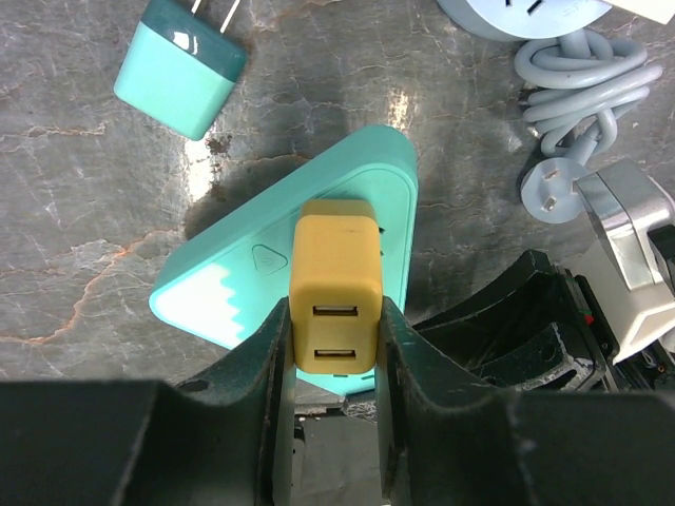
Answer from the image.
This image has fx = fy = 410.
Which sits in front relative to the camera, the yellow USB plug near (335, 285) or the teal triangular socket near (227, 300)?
The yellow USB plug is in front.

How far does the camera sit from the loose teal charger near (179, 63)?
Estimated at 0.17 m.

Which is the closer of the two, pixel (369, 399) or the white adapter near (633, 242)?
The white adapter near (633, 242) is closest.

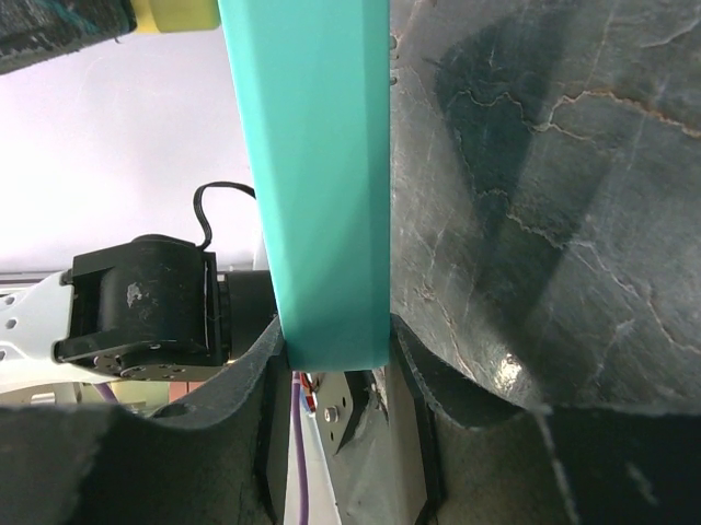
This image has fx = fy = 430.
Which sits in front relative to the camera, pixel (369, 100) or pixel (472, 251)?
Pixel (369, 100) is in front.

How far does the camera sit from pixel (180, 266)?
Estimated at 0.26 m.

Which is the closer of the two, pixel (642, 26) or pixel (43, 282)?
Pixel (642, 26) is closest.

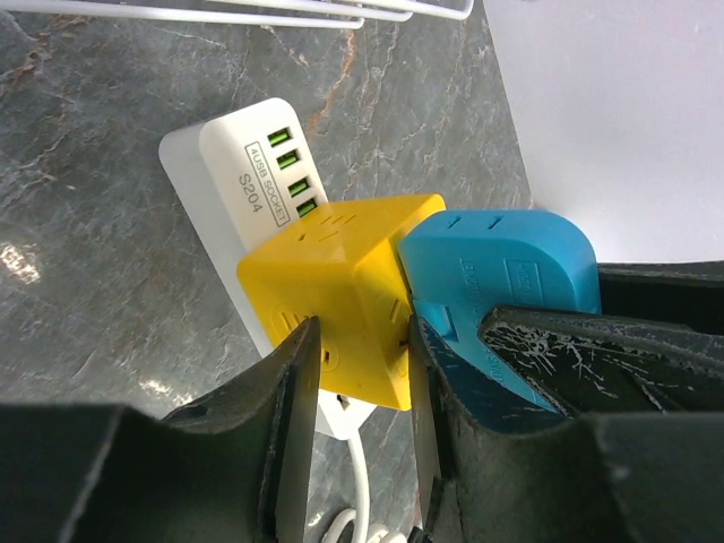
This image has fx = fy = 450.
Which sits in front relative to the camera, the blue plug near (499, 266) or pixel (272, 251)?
The blue plug near (499, 266) is in front.

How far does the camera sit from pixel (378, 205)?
Estimated at 0.17 m.

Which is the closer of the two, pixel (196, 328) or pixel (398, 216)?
Pixel (398, 216) is closest.

